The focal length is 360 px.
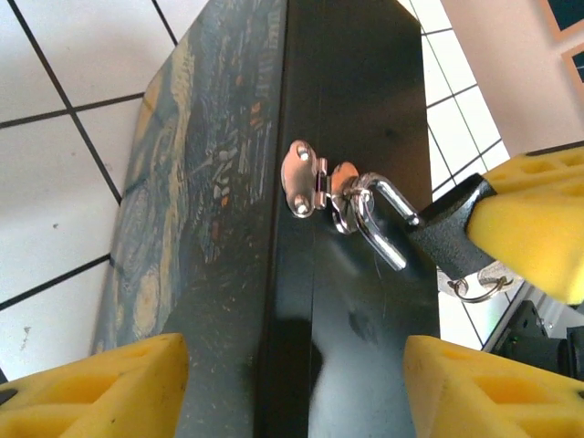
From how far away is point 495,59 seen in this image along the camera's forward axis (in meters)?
0.61

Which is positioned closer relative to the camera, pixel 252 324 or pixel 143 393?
pixel 143 393

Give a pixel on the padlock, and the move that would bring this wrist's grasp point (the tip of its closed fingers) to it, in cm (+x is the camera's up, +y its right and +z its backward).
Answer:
(452, 237), offset (2.8, 5.7, -3.5)

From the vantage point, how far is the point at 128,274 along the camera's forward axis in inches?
7.56

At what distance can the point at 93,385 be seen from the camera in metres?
0.07

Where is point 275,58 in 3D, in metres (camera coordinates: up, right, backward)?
(0.050, -0.005, -0.112)

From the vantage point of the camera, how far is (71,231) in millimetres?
229

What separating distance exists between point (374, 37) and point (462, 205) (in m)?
0.08

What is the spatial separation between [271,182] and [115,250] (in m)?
0.17

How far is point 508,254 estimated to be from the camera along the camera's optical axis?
0.12 metres

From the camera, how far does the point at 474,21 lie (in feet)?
2.01

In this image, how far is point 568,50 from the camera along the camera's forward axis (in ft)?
1.81

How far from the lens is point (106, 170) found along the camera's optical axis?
24.8 cm

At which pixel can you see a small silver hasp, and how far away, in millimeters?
(307, 178), 100 millimeters

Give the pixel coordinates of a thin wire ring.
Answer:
[474,290]

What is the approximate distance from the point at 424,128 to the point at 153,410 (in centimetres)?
14.7

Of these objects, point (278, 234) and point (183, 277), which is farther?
point (183, 277)

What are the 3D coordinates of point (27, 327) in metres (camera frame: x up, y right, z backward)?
(-0.061, -0.152, -0.206)

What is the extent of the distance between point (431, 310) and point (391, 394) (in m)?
0.04
